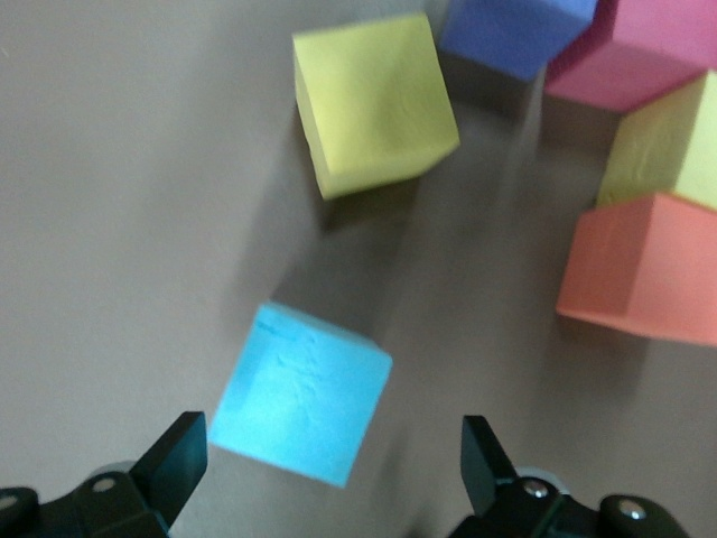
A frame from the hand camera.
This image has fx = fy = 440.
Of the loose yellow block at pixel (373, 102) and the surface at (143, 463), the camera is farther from the loose yellow block at pixel (373, 102).
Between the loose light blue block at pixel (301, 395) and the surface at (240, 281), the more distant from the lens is the surface at (240, 281).
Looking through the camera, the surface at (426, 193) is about 251 mm away.
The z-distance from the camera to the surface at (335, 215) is 244 mm.
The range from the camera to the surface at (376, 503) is 245 mm.
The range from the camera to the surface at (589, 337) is 263 mm.
